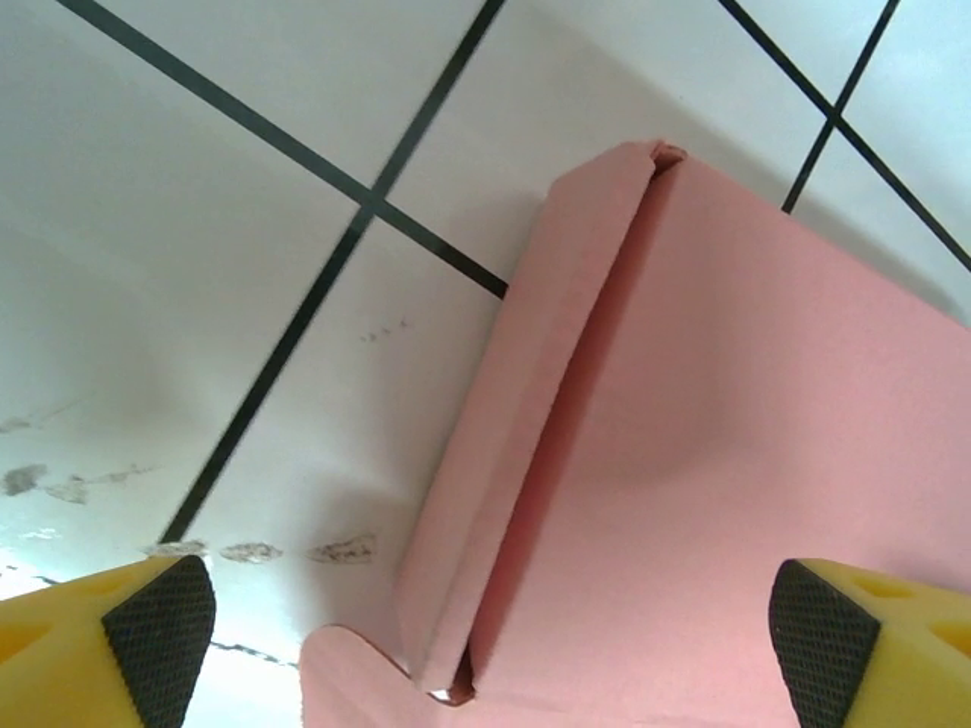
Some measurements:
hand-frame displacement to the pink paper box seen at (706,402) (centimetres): right 4.1, up 1.5, forward 3.1
